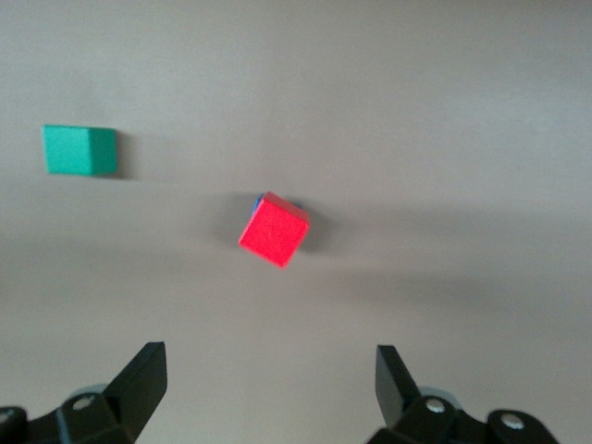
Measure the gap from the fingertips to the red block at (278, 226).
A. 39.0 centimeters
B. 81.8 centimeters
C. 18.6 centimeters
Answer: C. 18.6 centimeters
